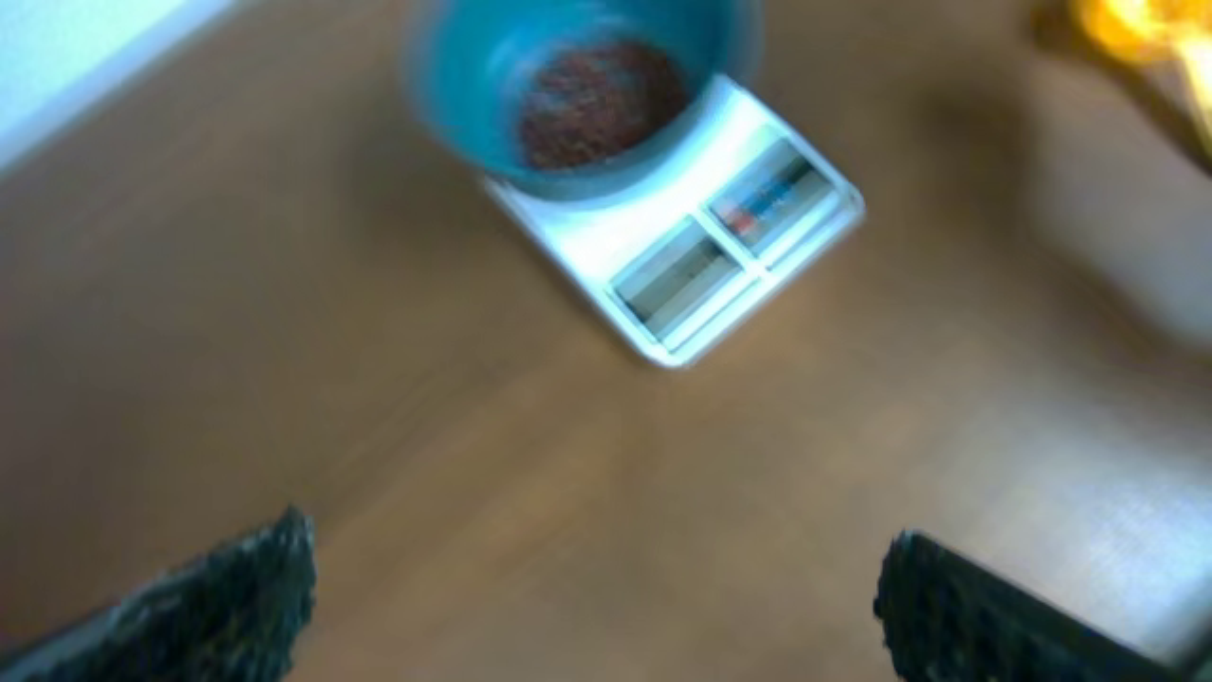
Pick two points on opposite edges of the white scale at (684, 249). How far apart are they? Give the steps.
Physical size: about 15.4 cm
Edge pixels: (579, 287), (770, 110)
Size in pixels = sqrt((770 - 579)^2 + (287 - 110)^2) = 260 px
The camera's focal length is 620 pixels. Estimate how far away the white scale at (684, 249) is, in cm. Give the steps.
Distance from the camera = focal length * physical size / size in pixels = 620 * 15.4 / 260 = 36.7 cm
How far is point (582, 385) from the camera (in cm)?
35.4
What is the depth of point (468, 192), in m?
0.402
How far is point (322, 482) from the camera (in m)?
0.359
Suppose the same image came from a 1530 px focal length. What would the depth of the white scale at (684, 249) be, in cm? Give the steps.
Distance from the camera = focal length * physical size / size in pixels = 1530 * 15.4 / 260 = 90.6 cm
